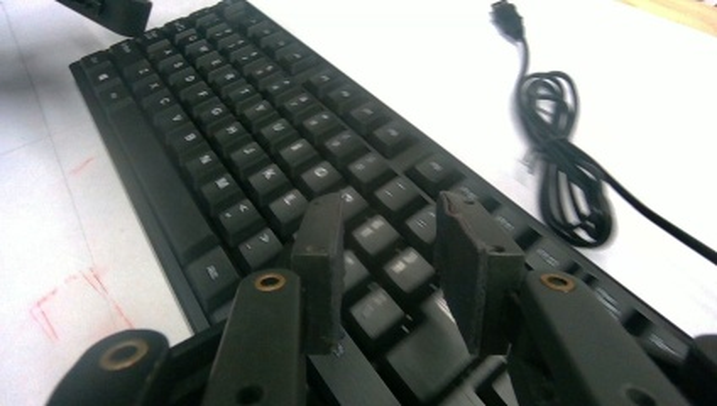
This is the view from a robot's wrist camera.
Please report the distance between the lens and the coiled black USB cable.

165 mm.

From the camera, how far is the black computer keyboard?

187 mm.

